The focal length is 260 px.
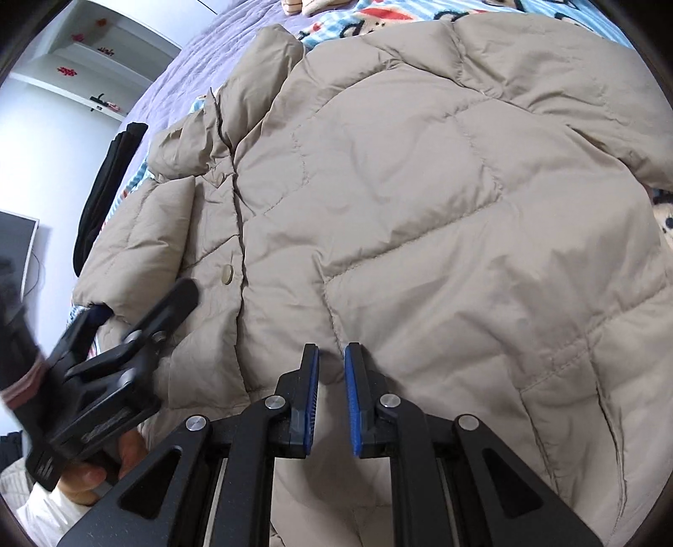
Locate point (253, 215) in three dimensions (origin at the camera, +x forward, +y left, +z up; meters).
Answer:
(0.167, 0.052, 0.050)

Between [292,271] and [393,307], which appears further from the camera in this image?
[292,271]

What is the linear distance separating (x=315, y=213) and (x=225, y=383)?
0.365ft

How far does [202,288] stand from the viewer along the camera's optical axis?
6.73 inches

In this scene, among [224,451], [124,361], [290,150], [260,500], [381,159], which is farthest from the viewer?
[290,150]

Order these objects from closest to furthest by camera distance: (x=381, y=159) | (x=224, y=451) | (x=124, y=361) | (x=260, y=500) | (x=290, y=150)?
(x=260, y=500) → (x=224, y=451) → (x=124, y=361) → (x=381, y=159) → (x=290, y=150)

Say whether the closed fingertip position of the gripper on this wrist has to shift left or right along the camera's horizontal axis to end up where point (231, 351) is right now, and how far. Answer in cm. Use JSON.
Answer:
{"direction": "left", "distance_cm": 5.7}

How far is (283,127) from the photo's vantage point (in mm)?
173

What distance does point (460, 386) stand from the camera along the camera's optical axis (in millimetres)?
87

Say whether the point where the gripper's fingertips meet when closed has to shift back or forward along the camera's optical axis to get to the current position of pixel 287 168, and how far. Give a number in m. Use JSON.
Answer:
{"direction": "forward", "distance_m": 0.032}

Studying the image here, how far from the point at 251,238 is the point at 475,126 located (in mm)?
152

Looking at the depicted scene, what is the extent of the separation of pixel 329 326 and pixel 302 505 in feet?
0.324

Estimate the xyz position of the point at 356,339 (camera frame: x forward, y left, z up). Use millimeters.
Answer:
(117, -13, -24)

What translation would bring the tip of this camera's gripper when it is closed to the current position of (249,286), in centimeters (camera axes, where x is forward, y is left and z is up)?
(2.6, 5.1, 3.7)

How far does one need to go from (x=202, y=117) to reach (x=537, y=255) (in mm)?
300

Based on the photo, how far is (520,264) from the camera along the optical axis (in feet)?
0.270

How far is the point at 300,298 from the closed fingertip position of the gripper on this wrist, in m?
0.036

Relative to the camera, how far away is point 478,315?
0.089 metres

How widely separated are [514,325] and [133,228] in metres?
0.274

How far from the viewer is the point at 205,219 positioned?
0.188 metres

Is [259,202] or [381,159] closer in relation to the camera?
[381,159]

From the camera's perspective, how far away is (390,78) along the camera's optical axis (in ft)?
0.423

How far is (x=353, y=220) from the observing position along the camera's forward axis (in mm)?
133

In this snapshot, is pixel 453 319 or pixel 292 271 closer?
pixel 453 319

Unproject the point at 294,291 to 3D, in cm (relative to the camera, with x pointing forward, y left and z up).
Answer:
(14.1, 1.9, -0.2)

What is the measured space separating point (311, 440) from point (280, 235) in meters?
0.118

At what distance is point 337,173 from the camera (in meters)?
0.142
